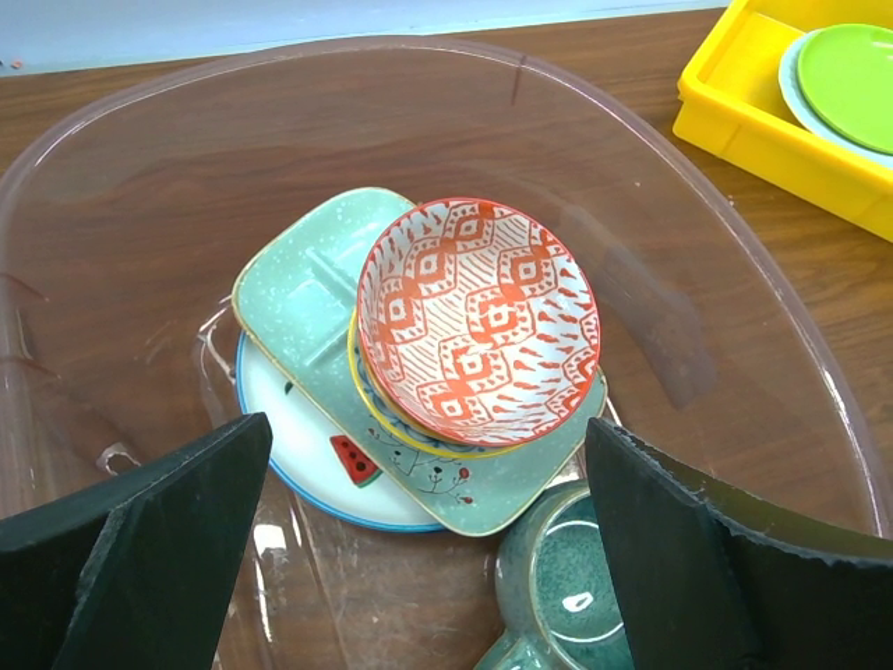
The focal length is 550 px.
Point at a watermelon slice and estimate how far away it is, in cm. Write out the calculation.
Location: (355, 461)
Endpoints: (343, 435), (370, 484)
Size in pixels = sqrt((370 - 343)**2 + (484 - 435)**2) = 56 px
Physical size ~ 3.2 cm
Depth = focal length * physical size / size in pixels = 550 * 3.2 / 56 = 31.4 cm
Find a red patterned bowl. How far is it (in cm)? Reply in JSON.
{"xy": [477, 314], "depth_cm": 29.4}
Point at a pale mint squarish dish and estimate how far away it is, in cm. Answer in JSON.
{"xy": [300, 286], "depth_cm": 34.0}
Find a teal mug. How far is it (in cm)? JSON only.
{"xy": [572, 595], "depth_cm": 32.4}
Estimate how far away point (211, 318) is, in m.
0.400
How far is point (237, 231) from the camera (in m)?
0.377
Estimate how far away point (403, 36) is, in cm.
30.5
